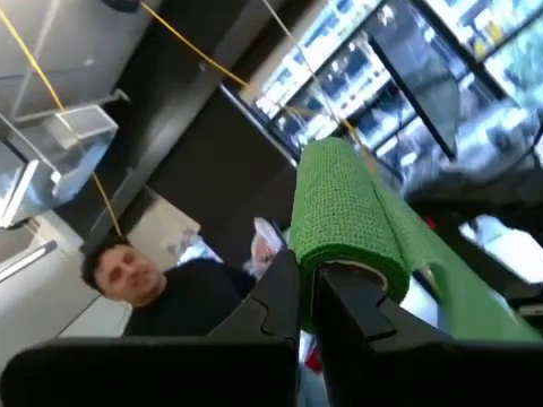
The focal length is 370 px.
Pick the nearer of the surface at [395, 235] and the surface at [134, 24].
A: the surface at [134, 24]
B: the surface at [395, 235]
B
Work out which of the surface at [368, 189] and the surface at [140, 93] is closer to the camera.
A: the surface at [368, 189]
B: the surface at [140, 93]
A
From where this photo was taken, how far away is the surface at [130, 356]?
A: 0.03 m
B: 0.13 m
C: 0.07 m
A
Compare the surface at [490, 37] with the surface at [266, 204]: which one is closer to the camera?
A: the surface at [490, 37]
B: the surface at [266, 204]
A
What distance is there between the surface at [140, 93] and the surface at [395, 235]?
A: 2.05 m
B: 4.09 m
B
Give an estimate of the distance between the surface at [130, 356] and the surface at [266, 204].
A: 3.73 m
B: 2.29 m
A
